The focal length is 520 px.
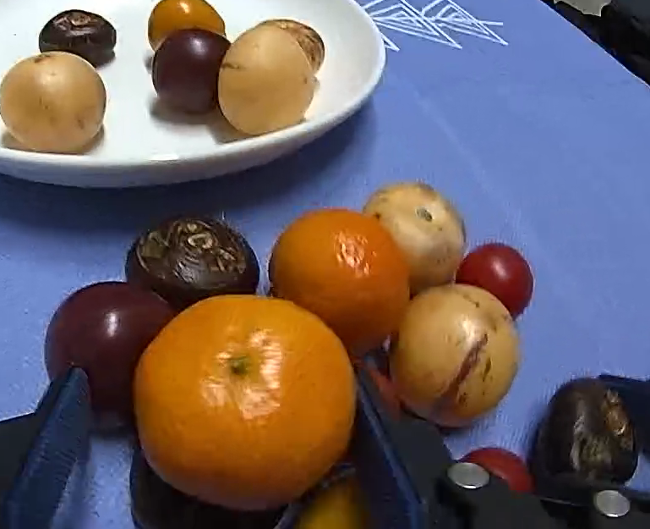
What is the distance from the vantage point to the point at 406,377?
0.15 meters

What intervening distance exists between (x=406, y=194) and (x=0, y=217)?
0.511 feet

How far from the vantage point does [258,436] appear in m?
0.09

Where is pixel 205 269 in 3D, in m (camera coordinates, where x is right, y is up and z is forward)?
(-0.036, -0.002, 0.155)

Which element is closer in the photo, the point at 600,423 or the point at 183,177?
the point at 600,423

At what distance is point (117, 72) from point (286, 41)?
0.10 meters

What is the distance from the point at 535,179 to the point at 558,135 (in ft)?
0.21

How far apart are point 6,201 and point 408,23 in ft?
1.03

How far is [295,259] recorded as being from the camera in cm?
14.7

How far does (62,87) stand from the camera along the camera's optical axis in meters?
0.17

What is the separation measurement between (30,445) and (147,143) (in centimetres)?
15.5

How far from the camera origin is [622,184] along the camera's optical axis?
0.29 m

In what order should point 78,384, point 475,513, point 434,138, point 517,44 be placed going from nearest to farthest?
point 475,513 < point 78,384 < point 434,138 < point 517,44

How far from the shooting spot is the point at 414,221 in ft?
0.59

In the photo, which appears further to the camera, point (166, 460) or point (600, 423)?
point (600, 423)

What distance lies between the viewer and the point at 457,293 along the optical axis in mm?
156

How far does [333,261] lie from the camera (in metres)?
0.14

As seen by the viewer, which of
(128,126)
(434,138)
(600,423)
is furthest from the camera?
(434,138)

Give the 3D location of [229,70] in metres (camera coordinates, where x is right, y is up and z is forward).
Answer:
(-0.035, 0.076, 0.191)

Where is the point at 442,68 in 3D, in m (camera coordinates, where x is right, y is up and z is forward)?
(0.083, 0.129, 0.327)

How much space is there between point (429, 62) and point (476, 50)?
0.06 metres

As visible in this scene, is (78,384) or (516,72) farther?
(516,72)

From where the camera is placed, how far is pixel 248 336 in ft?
0.32
